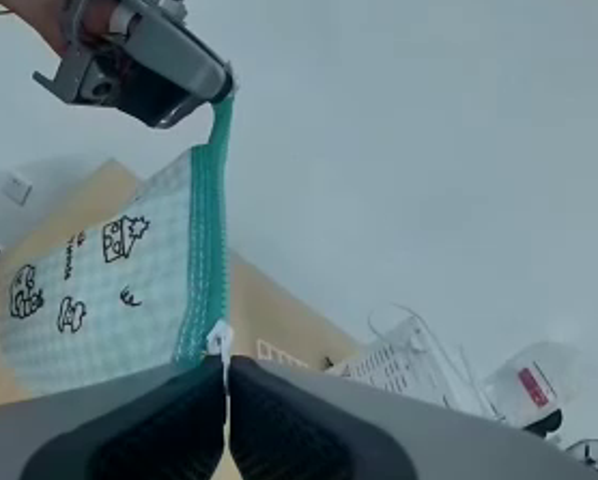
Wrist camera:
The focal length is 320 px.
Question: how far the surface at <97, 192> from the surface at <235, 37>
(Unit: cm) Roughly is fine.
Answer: 48

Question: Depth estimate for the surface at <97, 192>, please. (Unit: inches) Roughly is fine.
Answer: 21

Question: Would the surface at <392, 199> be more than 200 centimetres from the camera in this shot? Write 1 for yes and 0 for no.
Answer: 0

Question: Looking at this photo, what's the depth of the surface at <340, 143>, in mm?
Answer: 842

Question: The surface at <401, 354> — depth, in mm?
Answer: 549

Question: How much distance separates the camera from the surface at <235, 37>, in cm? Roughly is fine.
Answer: 67

